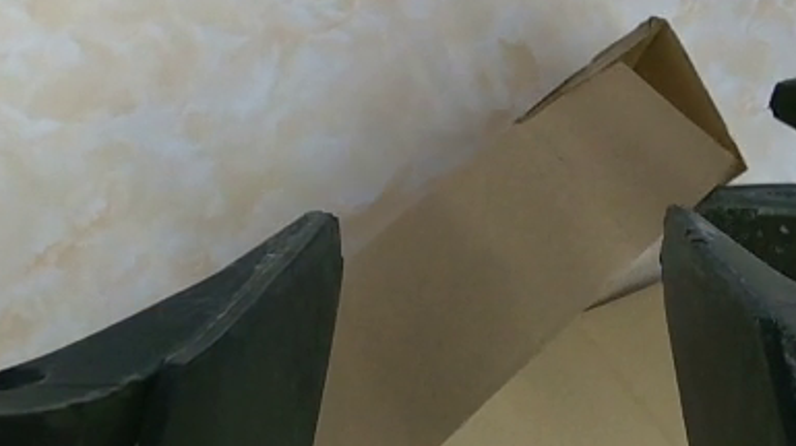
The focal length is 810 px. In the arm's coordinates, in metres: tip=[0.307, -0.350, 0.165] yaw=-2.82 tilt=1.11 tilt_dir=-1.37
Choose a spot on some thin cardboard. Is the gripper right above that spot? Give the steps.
Thin cardboard: at (515, 244)
Going straight down, the gripper lands at: (447, 251)
Offset right in the image: about 0.016 m
Offset up in the image: about 0.002 m
Image right, in the arm's axes = (cos(yaw), sin(yaw)) = (cos(-2.82), sin(-2.82)) = (-0.949, -0.316)
Image up, in the arm's axes = (-sin(yaw), cos(yaw)) = (0.316, -0.949)
Move = offset right * image right + offset up * image up = 0.016 * (-0.949, -0.316) + 0.002 * (0.316, -0.949) = (-0.015, -0.007) m
Goal = tip + move = (0.307, -0.350) + (-0.015, -0.007) = (0.292, -0.357) m
Length of the move = sqrt((-0.015)^2 + (-0.007)^2) = 0.017 m
Lined up (within 0.02 m)? 0.017 < 0.02, so yes
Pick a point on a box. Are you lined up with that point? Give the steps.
Box: at (497, 426)
Going straight down, the gripper lands at: (447, 251)
Offset right in the image: about 0.034 m
Offset up in the image: about -0.055 m
Image right, in the arm's axes = (cos(yaw), sin(yaw)) = (cos(-2.82), sin(-2.82)) = (-0.949, -0.316)
Image up, in the arm's axes = (-sin(yaw), cos(yaw)) = (0.316, -0.949)
Move = offset right * image right + offset up * image up = 0.034 * (-0.949, -0.316) + (-0.055) * (0.316, -0.949) = (-0.050, 0.041) m
Goal = tip + move = (0.307, -0.350) + (-0.050, 0.041) = (0.257, -0.309) m
Length of the move = sqrt((-0.050)^2 + 0.041^2) = 0.065 m
Lined up (within 0.02 m)? 0.065 >= 0.02, so no
